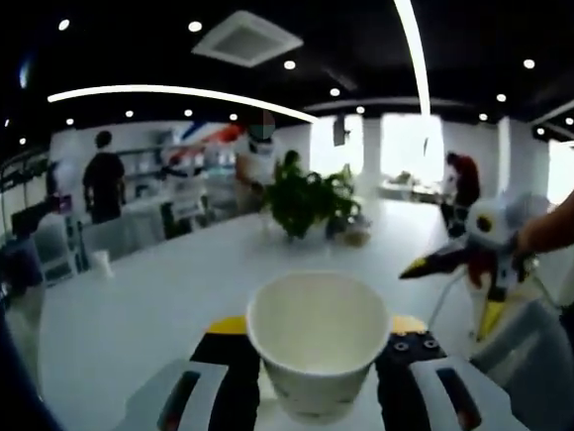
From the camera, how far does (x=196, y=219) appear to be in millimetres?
2835

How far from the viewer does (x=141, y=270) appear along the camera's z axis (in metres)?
0.631

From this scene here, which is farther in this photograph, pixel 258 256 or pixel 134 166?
pixel 134 166

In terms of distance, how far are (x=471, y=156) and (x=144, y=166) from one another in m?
7.409

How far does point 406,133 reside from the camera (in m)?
4.232

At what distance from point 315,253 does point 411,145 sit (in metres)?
4.819

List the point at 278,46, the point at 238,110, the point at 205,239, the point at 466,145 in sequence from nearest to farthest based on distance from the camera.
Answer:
the point at 205,239 → the point at 278,46 → the point at 466,145 → the point at 238,110

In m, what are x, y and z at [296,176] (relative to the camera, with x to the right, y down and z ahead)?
(0.034, -0.145, 0.783)

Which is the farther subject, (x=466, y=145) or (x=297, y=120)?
(x=297, y=120)

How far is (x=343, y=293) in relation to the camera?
108 millimetres

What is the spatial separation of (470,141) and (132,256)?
5736 millimetres

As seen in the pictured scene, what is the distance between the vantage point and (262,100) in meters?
4.483

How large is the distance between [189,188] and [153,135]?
106.00 inches

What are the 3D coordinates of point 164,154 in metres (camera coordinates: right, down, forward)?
(-2.957, -1.478, 4.296)

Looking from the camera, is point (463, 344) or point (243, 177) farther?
point (243, 177)

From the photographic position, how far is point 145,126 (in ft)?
12.437

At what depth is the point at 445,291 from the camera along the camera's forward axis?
0.427m

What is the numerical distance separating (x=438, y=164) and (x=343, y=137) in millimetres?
3450

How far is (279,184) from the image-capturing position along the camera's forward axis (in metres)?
0.763

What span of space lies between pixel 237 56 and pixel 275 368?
279.1cm

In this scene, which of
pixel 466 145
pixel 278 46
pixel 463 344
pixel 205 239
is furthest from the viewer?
pixel 466 145

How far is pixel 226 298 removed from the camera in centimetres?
49.8

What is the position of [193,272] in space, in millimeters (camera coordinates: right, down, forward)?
(-314, 184, 633)
